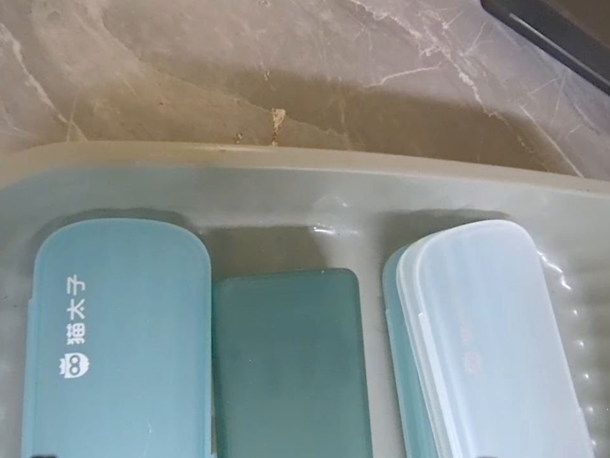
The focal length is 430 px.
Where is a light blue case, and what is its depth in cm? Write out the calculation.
Pixel: (119, 377)
Endpoints: (22, 426), (210, 426)
Span in the image = 210 − 22 = 188 px
Physical span ≈ 7.5 cm
Distance from the camera = focal length × physical span / span in the image = 430 × 7.5 / 188 = 17.2 cm
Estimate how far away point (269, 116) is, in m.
0.235
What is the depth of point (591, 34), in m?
0.271
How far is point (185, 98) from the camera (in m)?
0.224
